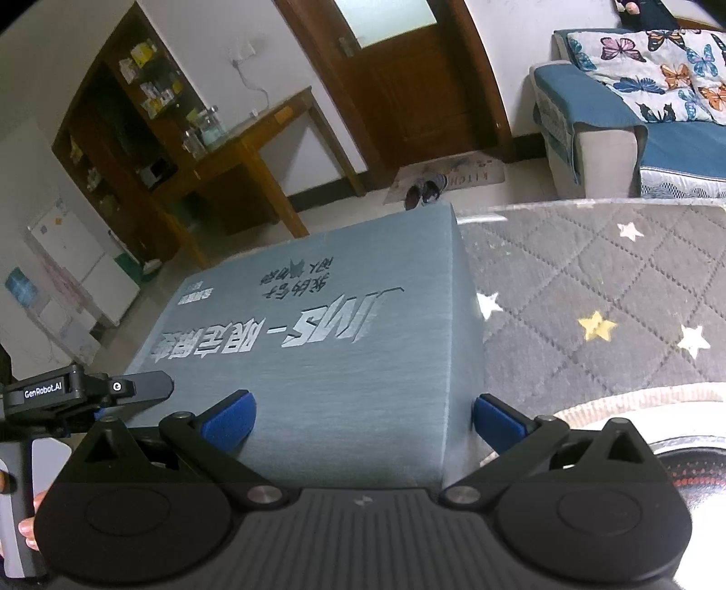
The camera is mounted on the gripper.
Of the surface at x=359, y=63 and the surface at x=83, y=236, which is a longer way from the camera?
surface at x=83, y=236
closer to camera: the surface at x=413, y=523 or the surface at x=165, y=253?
surface at x=413, y=523
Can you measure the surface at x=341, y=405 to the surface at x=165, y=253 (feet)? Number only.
12.6
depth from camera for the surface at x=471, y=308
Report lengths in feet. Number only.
0.6
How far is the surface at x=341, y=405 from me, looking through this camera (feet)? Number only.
0.4
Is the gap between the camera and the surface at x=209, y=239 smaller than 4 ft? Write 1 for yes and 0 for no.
0
